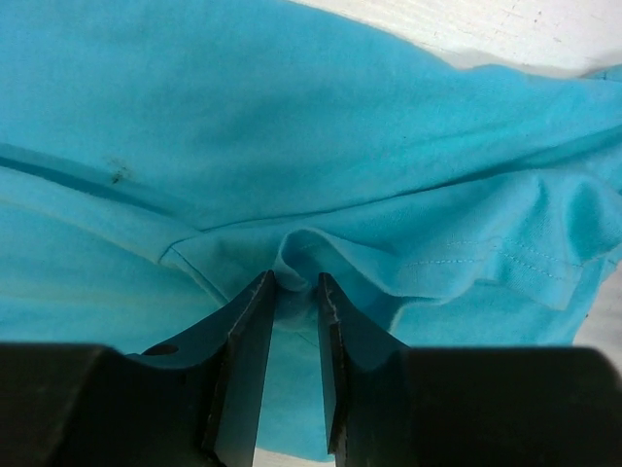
Query: lateral delta fingertips to the cloth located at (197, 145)
Measure in cm. Roughly is fine. Answer in JSON. Count right as positive.
Result: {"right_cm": -4}
Query: Project the fingertip-to-cloth vector onto the approach axis: how long is it in cm? Roughly is fine. Answer in JSON.
Result: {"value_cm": 4}
